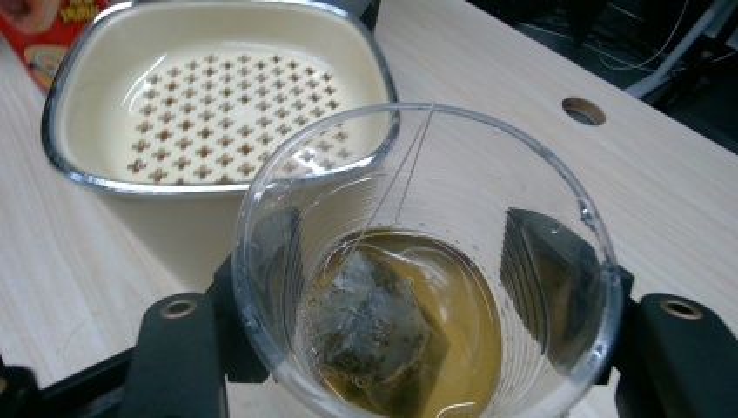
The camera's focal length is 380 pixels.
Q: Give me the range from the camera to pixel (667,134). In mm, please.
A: 412 millimetres.
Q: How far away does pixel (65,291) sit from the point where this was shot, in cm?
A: 23.0 centimetres.
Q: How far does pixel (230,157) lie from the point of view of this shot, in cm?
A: 17.6 centimetres.
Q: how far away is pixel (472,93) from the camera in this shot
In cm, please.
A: 41.0 centimetres.
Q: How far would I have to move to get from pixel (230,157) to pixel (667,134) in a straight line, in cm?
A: 46.1 centimetres.
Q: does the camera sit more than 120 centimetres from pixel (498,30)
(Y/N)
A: N.
